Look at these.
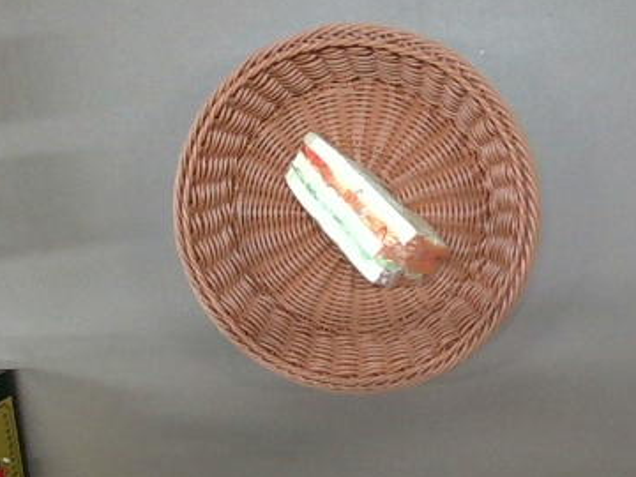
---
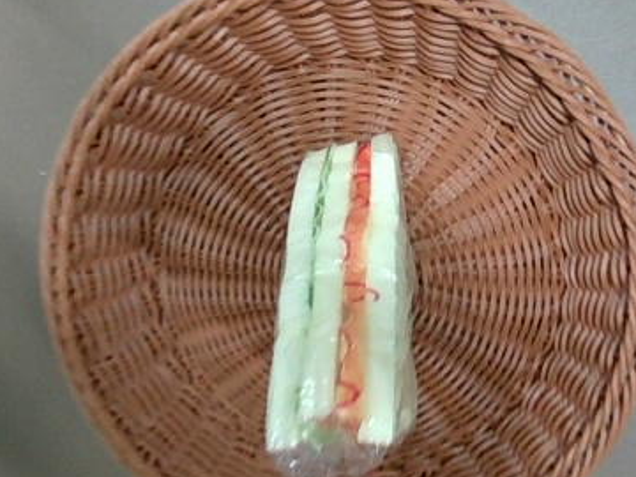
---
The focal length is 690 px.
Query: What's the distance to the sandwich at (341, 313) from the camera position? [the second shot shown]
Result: 27.3 cm, roughly.
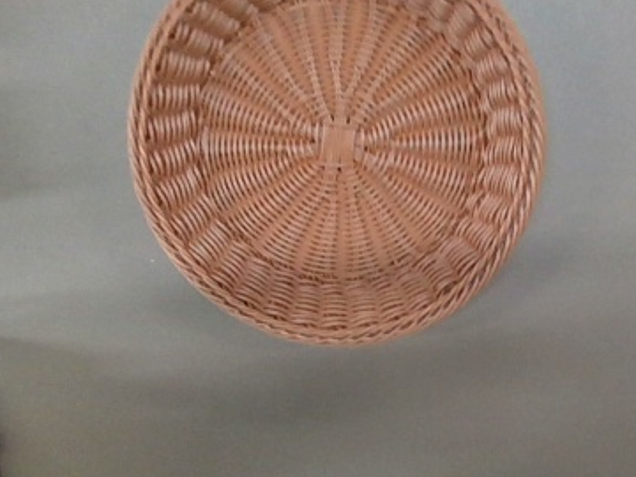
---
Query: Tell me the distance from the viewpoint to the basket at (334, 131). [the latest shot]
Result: Maybe 52.6 cm.
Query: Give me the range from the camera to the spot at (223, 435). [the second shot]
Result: About 38.1 cm from the camera.
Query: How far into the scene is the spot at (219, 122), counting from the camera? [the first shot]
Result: 56.3 cm, roughly.
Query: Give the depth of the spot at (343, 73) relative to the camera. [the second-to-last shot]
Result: It's roughly 34.4 cm from the lens.
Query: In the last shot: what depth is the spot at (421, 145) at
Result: About 52.1 cm.
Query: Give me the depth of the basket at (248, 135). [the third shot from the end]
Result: About 59.1 cm from the camera.
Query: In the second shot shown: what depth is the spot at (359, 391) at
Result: 25.5 cm, roughly.
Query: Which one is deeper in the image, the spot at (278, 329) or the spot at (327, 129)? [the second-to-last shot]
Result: The more distant is the spot at (327, 129).
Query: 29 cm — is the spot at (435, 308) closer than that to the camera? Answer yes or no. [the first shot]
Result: no
